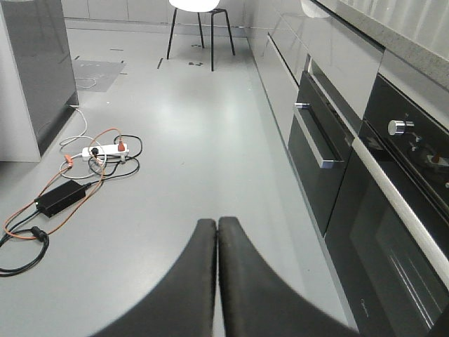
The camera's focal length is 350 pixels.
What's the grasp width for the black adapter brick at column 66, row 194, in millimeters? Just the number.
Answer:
93
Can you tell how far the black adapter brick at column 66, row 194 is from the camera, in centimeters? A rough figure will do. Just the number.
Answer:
141
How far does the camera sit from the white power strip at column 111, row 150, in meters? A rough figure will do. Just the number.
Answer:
1.73
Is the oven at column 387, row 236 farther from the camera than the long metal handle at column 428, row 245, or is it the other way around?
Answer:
oven
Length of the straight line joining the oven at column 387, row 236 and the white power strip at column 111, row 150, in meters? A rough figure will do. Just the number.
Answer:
1.32
